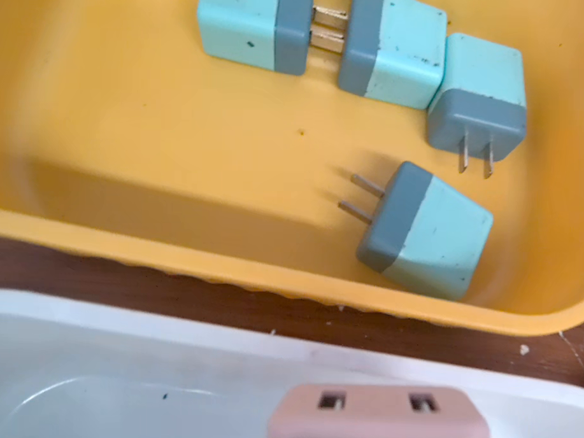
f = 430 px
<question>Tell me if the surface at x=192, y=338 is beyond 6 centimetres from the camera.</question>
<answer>yes</answer>
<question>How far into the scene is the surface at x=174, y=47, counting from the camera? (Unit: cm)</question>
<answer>About 21 centimetres from the camera.</answer>
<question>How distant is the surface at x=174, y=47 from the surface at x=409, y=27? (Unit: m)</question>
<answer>Around 0.11 metres.</answer>
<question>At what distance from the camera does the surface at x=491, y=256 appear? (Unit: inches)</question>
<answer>That's 7 inches.</answer>
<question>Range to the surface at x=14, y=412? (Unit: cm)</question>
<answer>The camera is 16 centimetres from the surface at x=14, y=412.</answer>
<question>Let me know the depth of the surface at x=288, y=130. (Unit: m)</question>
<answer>Estimated at 0.20 metres.</answer>
